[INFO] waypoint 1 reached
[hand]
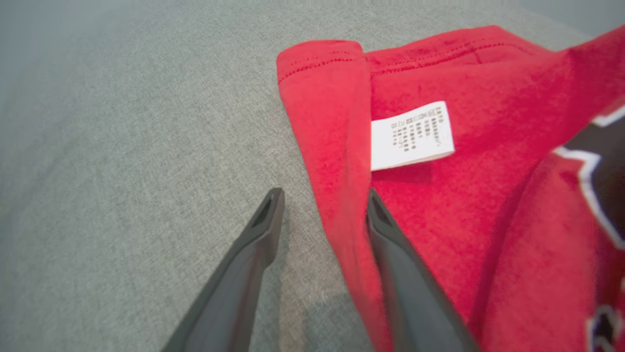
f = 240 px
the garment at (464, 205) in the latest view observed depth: 10.8 centimetres
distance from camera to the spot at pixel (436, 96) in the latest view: 12.2 centimetres
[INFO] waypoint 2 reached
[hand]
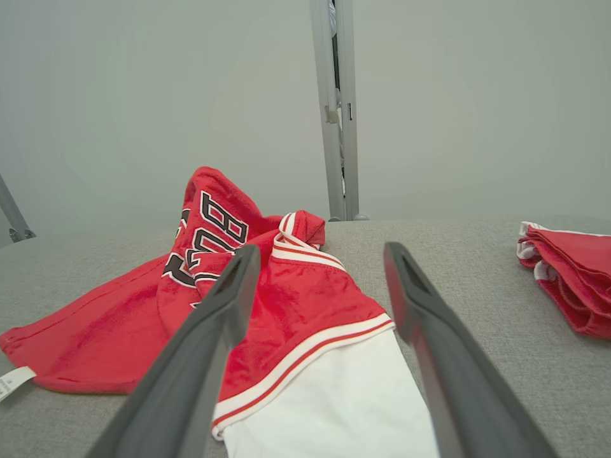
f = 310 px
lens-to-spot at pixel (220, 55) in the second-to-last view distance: 19.8 centimetres
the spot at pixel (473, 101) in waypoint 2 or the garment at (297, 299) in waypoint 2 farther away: the spot at pixel (473, 101) in waypoint 2
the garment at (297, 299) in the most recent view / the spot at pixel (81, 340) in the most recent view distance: 21.0 centimetres
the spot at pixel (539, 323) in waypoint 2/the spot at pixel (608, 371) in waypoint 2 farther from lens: the spot at pixel (539, 323) in waypoint 2
